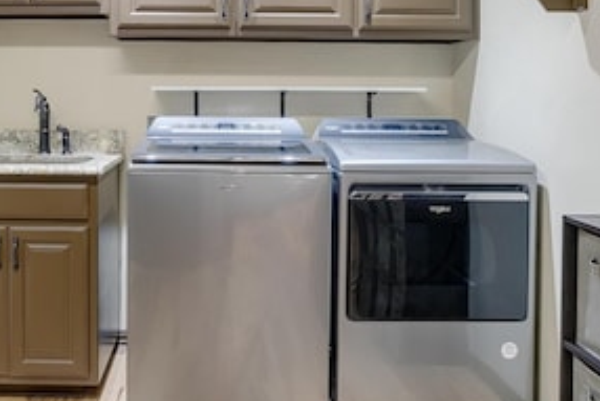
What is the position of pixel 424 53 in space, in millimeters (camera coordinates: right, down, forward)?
(565, -691, 3116)

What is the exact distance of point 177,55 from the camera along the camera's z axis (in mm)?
2943

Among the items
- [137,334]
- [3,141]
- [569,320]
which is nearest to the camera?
[569,320]

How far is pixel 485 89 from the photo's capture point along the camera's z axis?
9.32ft

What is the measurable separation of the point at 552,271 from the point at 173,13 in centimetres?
168

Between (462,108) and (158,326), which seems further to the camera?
(462,108)

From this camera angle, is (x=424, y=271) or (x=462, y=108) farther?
(x=462, y=108)

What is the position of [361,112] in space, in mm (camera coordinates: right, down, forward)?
(275, -419, 3114)

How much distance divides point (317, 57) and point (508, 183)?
1.06m

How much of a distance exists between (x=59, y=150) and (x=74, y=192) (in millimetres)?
550

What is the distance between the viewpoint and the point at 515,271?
2450 mm

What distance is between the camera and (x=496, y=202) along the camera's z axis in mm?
2392

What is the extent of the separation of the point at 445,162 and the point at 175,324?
1068 mm

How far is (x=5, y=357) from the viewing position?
8.07 ft

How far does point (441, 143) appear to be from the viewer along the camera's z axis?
2845mm

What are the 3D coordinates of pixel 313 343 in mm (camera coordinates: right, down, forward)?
(29, 468, 2338)

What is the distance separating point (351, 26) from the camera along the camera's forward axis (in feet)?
9.06

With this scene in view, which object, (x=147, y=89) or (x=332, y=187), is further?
(x=147, y=89)

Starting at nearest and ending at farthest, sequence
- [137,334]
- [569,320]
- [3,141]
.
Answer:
[569,320] → [137,334] → [3,141]

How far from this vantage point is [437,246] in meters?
2.39

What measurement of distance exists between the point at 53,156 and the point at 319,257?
52.2 inches

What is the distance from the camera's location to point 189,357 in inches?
89.6

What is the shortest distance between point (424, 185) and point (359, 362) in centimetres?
65
